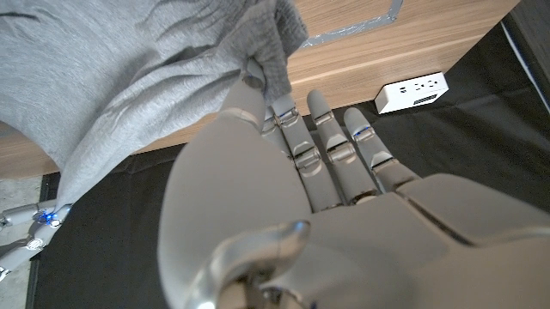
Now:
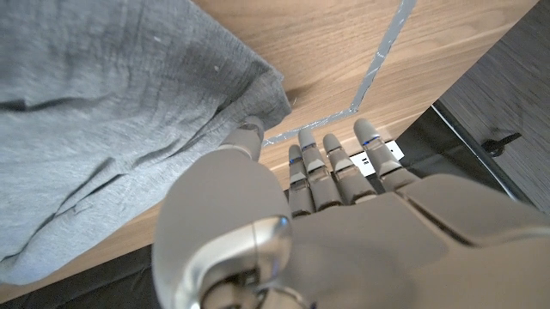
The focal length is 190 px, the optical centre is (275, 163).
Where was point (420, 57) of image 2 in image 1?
out of view
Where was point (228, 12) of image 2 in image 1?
out of view
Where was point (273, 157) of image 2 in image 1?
[311, 64]
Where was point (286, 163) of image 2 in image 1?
[322, 75]
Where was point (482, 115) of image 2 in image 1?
out of view
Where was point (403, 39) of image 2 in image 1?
out of view
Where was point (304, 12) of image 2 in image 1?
out of view
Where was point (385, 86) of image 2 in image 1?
out of view
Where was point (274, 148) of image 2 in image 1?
[312, 52]
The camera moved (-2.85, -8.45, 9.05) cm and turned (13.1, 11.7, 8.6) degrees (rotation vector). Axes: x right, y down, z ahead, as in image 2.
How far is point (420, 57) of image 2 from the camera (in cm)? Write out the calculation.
Same point in image 1: out of view, so can't triangulate
Depth ≈ 23.9 cm
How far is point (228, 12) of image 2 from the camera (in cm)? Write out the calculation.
Same point in image 1: out of view, so can't triangulate
Depth ≈ 12.2 cm
